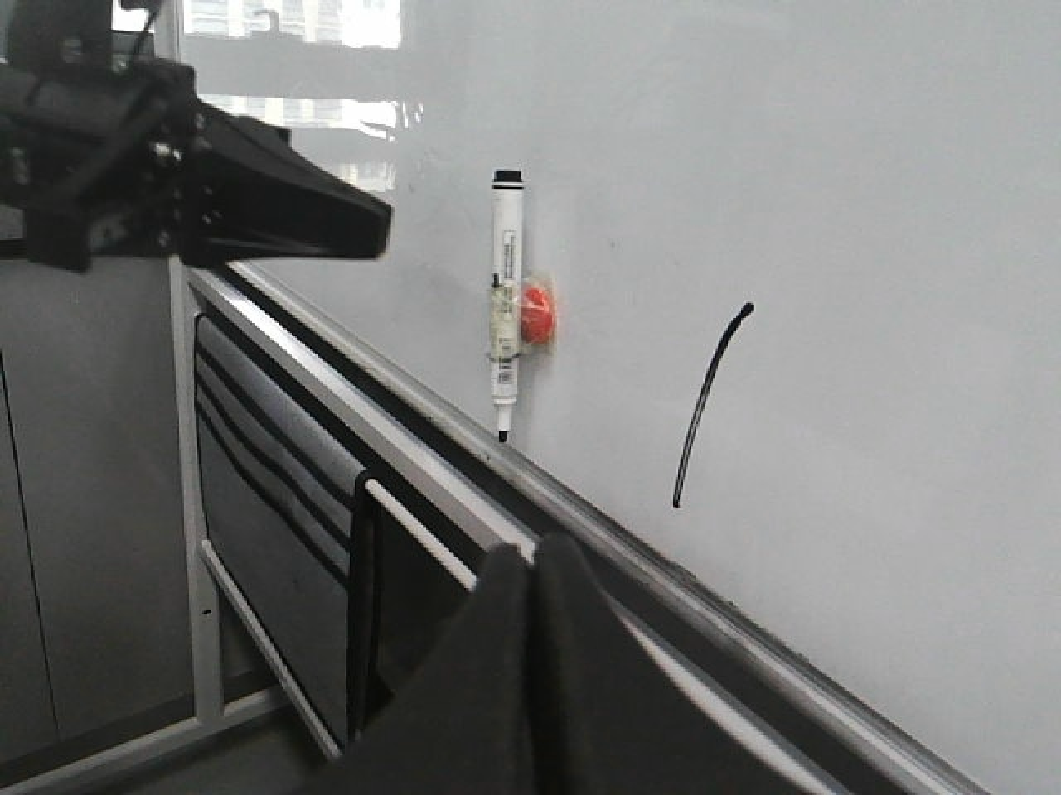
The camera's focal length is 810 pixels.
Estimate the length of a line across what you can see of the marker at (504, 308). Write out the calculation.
Actual size ≈ 14.6 cm
Edges: (502, 441), (508, 171)
Size in pixels = √((508 - 502)² + (441 - 171)²) = 270 px
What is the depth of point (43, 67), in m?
0.30
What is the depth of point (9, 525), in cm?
99.6
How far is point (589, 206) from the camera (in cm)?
37.4
